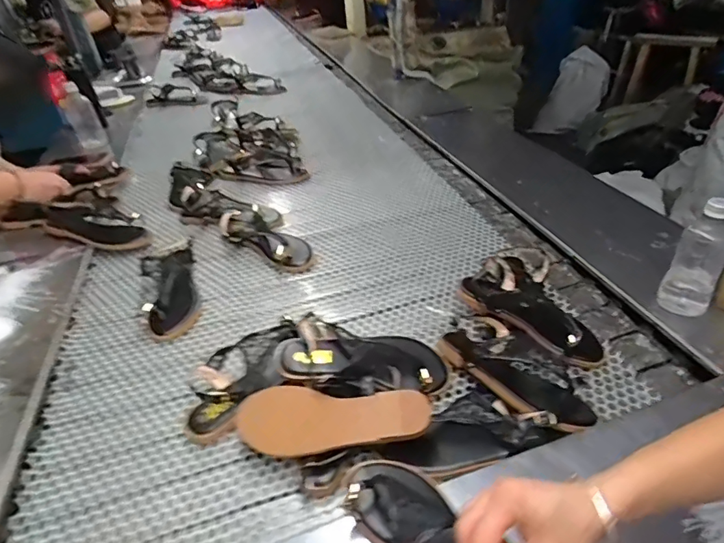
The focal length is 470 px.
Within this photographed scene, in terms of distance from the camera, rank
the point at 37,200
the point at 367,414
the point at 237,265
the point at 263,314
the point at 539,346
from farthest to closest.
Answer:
the point at 37,200 → the point at 237,265 → the point at 263,314 → the point at 539,346 → the point at 367,414

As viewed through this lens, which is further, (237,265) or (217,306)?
(237,265)

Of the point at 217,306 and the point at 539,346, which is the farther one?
the point at 217,306

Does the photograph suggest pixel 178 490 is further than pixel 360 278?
No

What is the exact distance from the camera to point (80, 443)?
63.8 cm

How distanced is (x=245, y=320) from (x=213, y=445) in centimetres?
23.1

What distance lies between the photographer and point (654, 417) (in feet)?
1.83

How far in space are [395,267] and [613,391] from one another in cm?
41.7

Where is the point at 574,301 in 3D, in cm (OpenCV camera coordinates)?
(35.7, 5.0, 76.8)

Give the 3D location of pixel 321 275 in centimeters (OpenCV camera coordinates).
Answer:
(-7.4, 0.6, 88.4)

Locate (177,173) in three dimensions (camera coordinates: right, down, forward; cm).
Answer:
(-46.3, -24.9, 122.2)

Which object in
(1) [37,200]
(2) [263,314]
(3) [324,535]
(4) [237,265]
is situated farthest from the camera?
(1) [37,200]

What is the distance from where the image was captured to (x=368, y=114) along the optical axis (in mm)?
1593

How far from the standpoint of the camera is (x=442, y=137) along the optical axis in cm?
139.4

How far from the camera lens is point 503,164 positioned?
1272 millimetres

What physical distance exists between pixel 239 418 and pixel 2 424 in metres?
0.33

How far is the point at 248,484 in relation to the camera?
57.2 centimetres

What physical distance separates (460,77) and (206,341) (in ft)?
6.71

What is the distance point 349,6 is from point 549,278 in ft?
7.55

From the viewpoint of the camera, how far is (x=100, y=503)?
1.872ft

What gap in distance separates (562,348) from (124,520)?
1.939 feet

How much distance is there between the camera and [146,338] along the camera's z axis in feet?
2.57

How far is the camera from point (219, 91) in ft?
6.46
